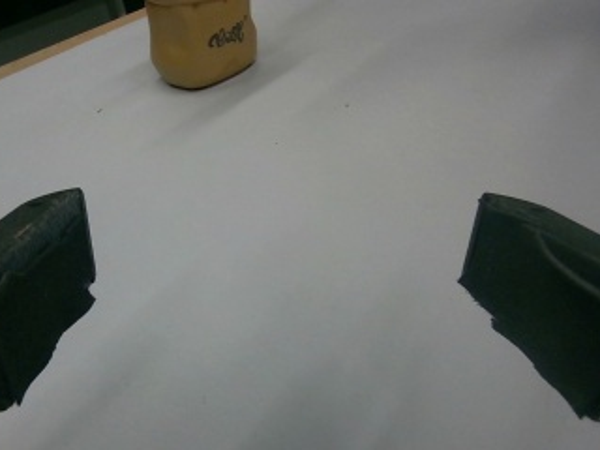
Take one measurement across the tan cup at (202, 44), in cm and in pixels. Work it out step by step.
Real size: about 7.8 cm
Edges: (152, 44), (255, 44)
Apparent size = 255 - 152 = 103 px
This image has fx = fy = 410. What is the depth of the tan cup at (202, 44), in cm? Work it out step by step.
Distance from the camera = focal length * real size / apparent size = 410 * 7.8 / 103 = 31.0 cm
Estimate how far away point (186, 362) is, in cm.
15.1
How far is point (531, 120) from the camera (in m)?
0.24
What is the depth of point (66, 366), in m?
0.15
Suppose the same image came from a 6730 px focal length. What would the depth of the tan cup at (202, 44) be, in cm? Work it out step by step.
Distance from the camera = focal length * real size / apparent size = 6730 * 7.8 / 103 = 509.7 cm
